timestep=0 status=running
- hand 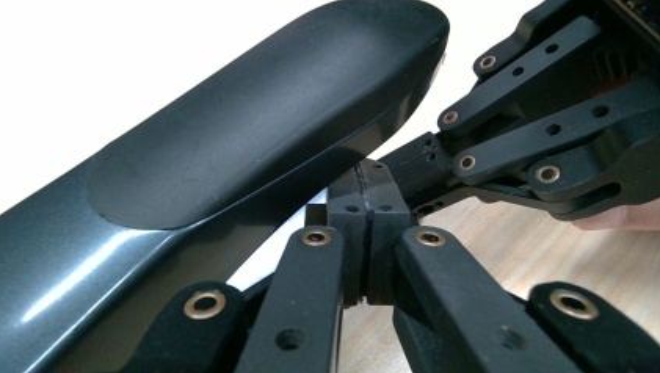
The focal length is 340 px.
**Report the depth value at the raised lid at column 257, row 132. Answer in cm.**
As far as I can tell, the raised lid at column 257, row 132 is 7.4 cm from the camera.

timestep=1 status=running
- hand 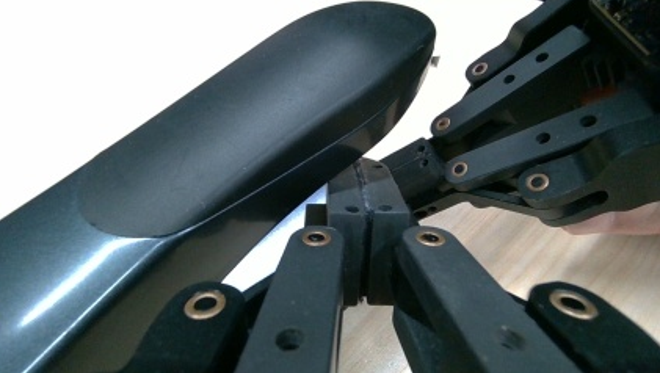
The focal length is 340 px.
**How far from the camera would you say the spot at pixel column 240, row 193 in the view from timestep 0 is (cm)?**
From where the picture was taken, the spot at pixel column 240, row 193 in the view from timestep 0 is about 7.0 cm away.

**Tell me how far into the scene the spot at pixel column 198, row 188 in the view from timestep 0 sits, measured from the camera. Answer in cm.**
The distance between the lens and the spot at pixel column 198, row 188 in the view from timestep 0 is 7.0 cm.

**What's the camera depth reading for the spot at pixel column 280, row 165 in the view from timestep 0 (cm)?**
The camera sees the spot at pixel column 280, row 165 in the view from timestep 0 at a depth of 7.3 cm.

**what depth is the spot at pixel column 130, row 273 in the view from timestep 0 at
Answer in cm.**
Looking through the camera, the spot at pixel column 130, row 273 in the view from timestep 0 is about 6.3 cm away.

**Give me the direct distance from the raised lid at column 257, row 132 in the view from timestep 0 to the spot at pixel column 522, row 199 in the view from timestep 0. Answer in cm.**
The 3D distance between the raised lid at column 257, row 132 in the view from timestep 0 and the spot at pixel column 522, row 199 in the view from timestep 0 comes to 7.4 cm.

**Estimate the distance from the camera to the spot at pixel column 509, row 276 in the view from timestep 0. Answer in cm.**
The spot at pixel column 509, row 276 in the view from timestep 0 has a depth from the camera of 14.5 cm.

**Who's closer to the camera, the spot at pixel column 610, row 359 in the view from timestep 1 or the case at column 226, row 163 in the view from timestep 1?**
Measured from the camera, the closer of the spot at pixel column 610, row 359 in the view from timestep 1 and the case at column 226, row 163 in the view from timestep 1 is the spot at pixel column 610, row 359 in the view from timestep 1.

